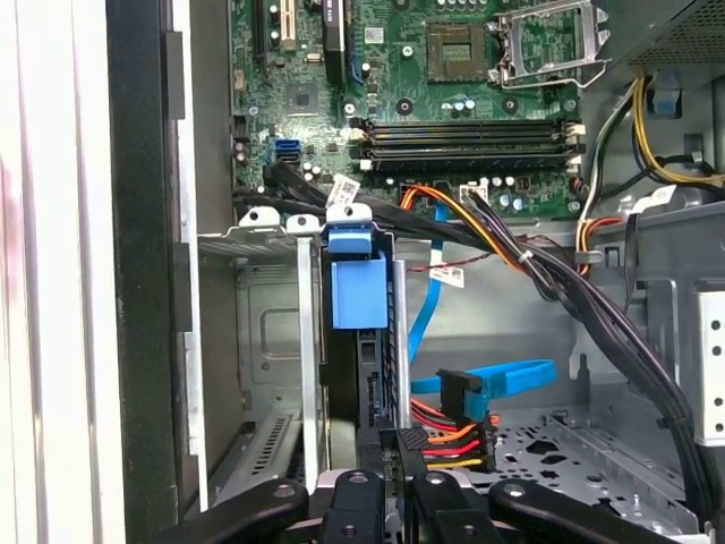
- measured depth of the motherboard at (453, 102) (m): 0.315
- measured depth of pixel (335, 200) (m): 0.245
- measured depth of pixel (610, 19) (m): 0.289
